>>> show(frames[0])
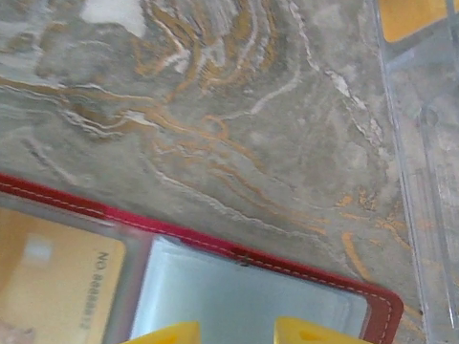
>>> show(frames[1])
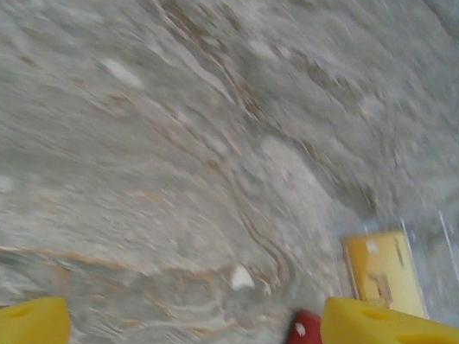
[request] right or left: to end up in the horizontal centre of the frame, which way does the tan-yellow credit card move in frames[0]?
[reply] right
